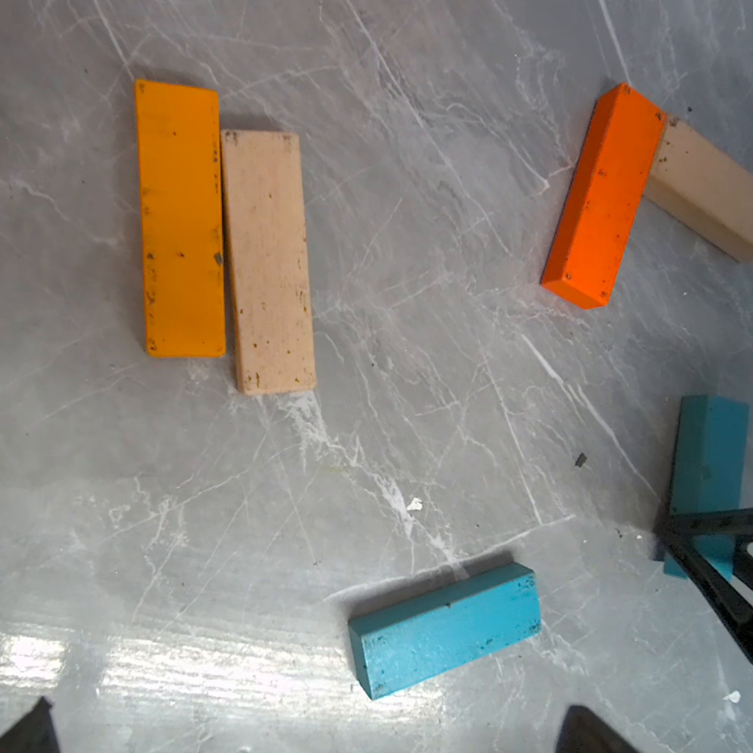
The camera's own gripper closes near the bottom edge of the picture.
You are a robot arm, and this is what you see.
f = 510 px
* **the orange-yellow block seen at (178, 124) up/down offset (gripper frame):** Up: 0.102 m.
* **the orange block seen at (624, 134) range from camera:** 0.231 m.
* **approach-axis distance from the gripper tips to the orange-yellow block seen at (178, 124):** 0.144 m.
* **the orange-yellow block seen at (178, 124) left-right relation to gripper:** Left.
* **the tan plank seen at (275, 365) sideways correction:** Left: 0.014 m.
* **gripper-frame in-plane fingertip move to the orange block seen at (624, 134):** Right: 0.142 m; up: 0.102 m.
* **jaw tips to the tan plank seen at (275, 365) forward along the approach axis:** 0.124 m.
